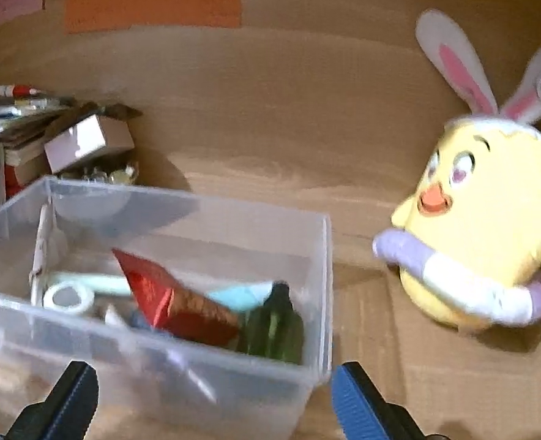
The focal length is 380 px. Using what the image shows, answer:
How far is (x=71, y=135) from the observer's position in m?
0.339

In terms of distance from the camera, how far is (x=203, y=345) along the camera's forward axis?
0.225 meters

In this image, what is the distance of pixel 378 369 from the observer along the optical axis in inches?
10.00

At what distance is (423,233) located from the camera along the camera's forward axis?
279 mm

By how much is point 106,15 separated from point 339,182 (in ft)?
1.041

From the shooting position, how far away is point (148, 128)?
40.4 centimetres

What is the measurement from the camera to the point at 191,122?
0.395 metres

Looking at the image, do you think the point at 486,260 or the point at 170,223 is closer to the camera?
the point at 486,260

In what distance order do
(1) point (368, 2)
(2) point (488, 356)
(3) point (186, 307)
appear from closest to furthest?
(3) point (186, 307) → (2) point (488, 356) → (1) point (368, 2)

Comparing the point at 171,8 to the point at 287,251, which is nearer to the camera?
the point at 287,251

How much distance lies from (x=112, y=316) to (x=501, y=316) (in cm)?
27.2

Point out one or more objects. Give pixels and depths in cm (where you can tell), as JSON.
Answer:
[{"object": "red pouch", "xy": [177, 295], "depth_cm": 20.8}, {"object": "white tape roll", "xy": [67, 298], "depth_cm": 24.5}, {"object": "dark green bottle", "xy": [275, 331], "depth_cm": 24.3}, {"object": "clear plastic bin", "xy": [305, 380]}]

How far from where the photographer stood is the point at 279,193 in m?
0.418

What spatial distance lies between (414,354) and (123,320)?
8.78 inches

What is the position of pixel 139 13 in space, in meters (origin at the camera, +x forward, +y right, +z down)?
(0.346, -0.128, -0.227)

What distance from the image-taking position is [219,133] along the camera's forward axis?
398 millimetres

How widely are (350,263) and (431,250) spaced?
0.424 feet

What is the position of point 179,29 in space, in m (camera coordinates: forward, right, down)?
(0.351, -0.086, -0.202)
